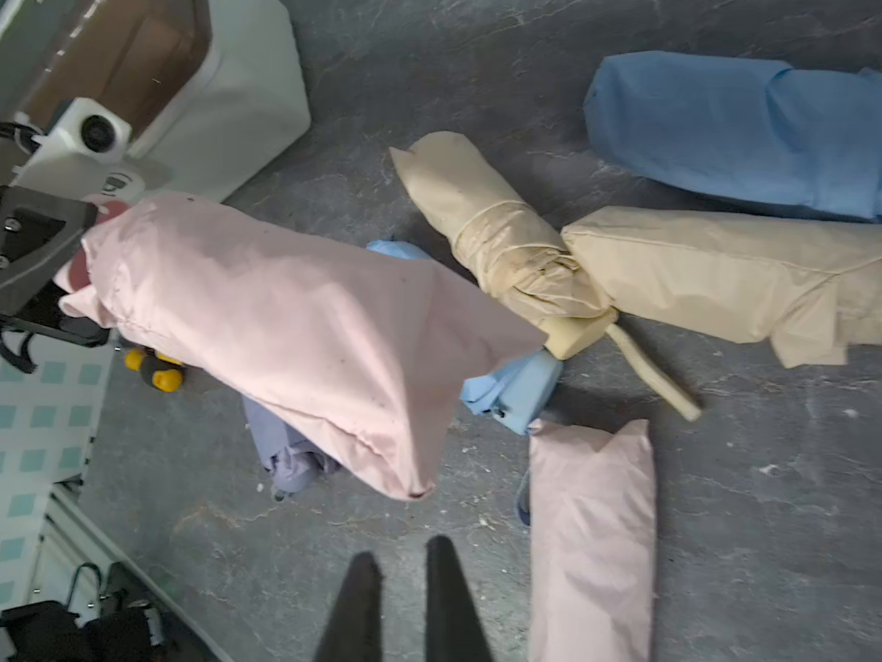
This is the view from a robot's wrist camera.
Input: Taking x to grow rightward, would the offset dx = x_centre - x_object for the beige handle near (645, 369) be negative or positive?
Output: negative
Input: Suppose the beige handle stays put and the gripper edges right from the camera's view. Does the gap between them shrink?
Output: yes
